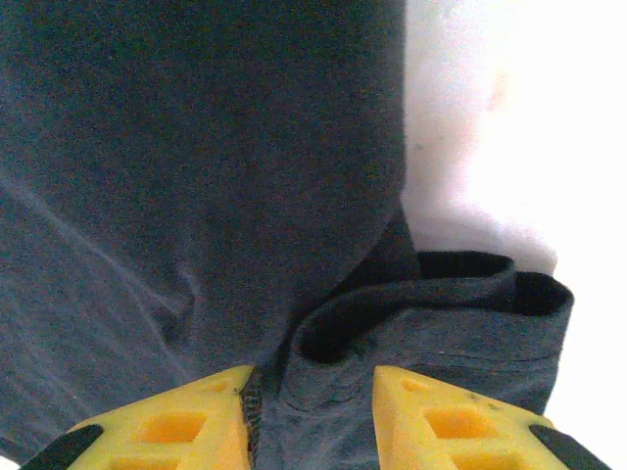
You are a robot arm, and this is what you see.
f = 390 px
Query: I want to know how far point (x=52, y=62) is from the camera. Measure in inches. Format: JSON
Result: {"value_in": 5.0}
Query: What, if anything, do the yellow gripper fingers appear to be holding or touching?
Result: The gripper fingers appear to be at the dark fabric, although it is unclear whether they are gripping it.
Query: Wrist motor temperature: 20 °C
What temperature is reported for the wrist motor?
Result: 20 °C
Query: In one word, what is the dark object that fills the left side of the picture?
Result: Cloth
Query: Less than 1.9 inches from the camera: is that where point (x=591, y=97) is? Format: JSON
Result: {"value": false}
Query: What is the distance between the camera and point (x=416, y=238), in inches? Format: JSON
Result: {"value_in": 4.7}
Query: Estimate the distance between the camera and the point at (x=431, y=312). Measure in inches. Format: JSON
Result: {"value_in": 4.1}
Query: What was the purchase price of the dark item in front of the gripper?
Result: The price cannot be determined from the photo.
